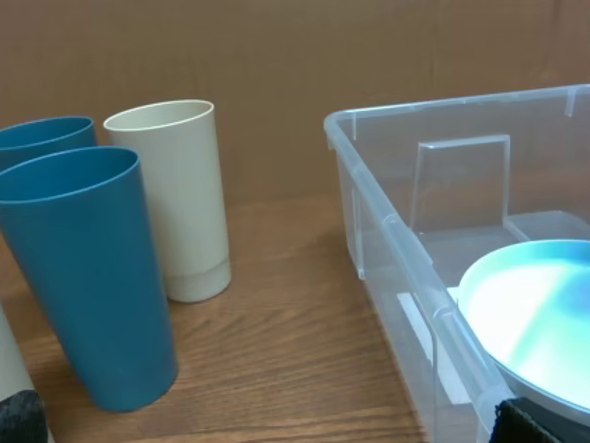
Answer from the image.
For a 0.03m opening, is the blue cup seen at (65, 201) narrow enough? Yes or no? no
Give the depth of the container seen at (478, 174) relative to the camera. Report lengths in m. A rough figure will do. 0.45m
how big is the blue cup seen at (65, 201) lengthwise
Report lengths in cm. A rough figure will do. 18cm
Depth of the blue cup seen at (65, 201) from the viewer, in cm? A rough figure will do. 23cm
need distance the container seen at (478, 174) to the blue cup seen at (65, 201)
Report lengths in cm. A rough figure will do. 38cm
